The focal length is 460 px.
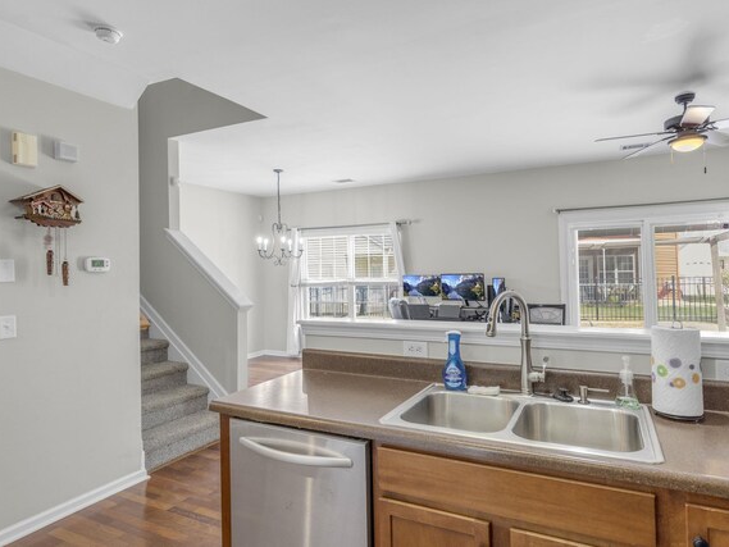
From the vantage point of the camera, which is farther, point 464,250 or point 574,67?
point 464,250

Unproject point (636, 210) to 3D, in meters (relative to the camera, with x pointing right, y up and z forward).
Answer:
(3.03, 0.70, 5.16)

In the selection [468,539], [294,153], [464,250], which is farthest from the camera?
[464,250]

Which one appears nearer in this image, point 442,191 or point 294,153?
point 294,153

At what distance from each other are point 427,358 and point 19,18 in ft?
8.19

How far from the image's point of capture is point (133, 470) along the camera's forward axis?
9.70 ft

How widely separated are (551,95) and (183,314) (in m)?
3.46

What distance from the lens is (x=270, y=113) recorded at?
3.58 m

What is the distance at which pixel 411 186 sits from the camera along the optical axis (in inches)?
250

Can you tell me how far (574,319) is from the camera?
5491 mm

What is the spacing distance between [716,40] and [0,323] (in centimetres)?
403

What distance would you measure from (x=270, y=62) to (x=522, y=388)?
7.39 feet

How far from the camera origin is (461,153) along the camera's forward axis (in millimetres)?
4832

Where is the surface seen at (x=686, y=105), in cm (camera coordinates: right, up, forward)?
(237, 124, 340)

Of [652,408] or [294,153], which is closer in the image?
[652,408]

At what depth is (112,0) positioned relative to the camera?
80.8 inches

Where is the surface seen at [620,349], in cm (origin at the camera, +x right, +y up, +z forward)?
(90, -26, 162)

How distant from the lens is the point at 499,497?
1213 millimetres

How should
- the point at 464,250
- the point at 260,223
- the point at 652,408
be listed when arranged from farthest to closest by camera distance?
1. the point at 260,223
2. the point at 464,250
3. the point at 652,408

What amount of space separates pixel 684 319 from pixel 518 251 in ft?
6.32

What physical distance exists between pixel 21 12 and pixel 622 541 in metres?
3.07

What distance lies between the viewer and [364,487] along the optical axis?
1.38m

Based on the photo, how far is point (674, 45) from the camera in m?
2.57
